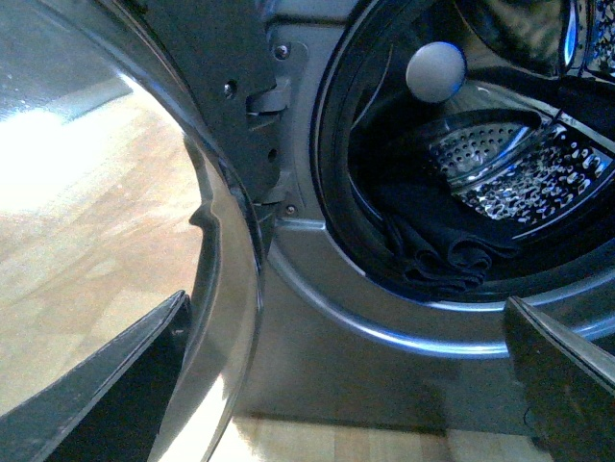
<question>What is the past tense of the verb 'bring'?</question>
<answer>Brought</answer>
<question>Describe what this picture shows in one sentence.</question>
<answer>A gripper is in front of an open front-loading washing machine with a dark cloth and a pale round object inside its opening.</answer>
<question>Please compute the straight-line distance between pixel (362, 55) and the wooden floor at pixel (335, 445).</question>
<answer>About 0.535 metres</answer>
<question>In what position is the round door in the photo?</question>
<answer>Open</answer>
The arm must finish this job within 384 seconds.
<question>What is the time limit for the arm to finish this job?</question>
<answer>The time limit is 384 seconds.</answer>
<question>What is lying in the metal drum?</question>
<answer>A dark cloth is lying in the drum.</answer>
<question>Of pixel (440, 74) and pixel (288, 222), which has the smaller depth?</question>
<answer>Pixel (288, 222)</answer>
